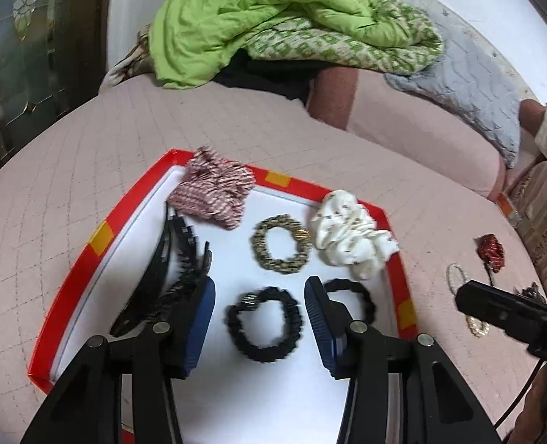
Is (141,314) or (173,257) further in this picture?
(173,257)

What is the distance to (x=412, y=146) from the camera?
550 millimetres

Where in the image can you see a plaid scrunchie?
(213, 193)

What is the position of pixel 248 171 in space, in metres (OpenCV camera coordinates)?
(-0.026, -0.052, 0.234)

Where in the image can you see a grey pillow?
[471,87]

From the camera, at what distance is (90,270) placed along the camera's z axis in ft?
0.44

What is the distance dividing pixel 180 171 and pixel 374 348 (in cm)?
25.3

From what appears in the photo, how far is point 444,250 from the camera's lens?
297 mm

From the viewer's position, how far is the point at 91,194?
203mm

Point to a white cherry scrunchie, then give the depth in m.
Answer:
(353, 234), 0.211 m

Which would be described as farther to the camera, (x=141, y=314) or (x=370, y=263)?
(x=370, y=263)

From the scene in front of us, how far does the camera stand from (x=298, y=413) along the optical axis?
11.7cm

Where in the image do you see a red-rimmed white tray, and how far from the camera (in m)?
[73, 291], 0.115 m

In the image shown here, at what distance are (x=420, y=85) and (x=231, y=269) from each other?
65.6 cm

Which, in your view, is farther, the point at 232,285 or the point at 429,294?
the point at 429,294

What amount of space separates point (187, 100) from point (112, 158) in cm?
23.7

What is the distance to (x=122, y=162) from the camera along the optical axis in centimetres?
25.3

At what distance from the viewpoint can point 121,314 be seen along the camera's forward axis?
0.13 metres

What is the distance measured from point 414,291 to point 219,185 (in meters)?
0.24

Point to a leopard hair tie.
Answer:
(281,244)

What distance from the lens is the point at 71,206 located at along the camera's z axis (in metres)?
0.18

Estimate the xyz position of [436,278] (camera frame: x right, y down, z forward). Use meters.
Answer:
(0.220, 0.075, 0.250)

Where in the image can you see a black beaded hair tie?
(264, 323)
